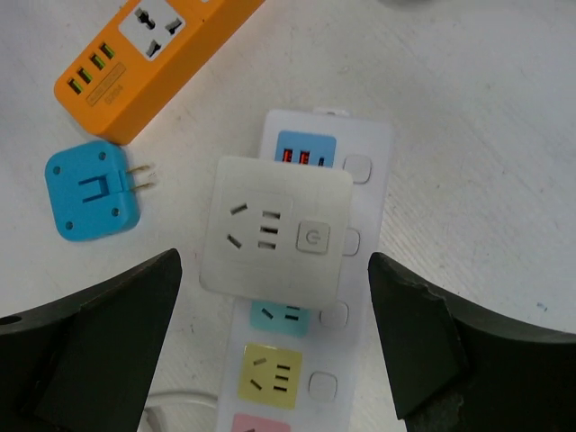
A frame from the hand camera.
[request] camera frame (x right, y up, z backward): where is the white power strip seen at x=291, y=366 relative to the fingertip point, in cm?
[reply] 0.8, -6.8, -5.4
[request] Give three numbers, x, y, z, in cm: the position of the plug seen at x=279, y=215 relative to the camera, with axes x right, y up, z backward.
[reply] -0.4, 0.2, -14.7
